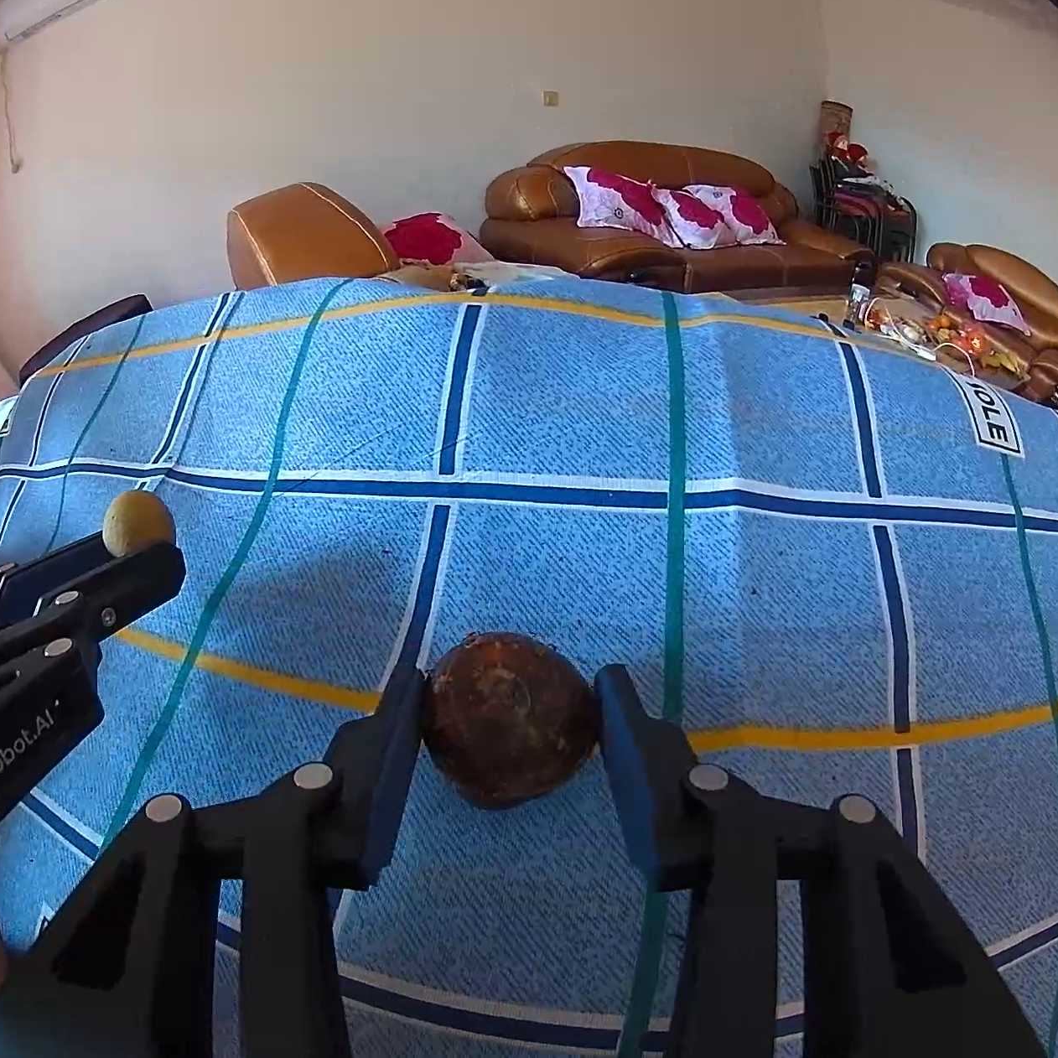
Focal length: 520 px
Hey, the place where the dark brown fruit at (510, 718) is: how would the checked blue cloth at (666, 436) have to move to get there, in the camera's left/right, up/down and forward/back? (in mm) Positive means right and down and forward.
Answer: (-54, +74, -61)
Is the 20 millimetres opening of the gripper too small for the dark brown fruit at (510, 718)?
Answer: Yes.
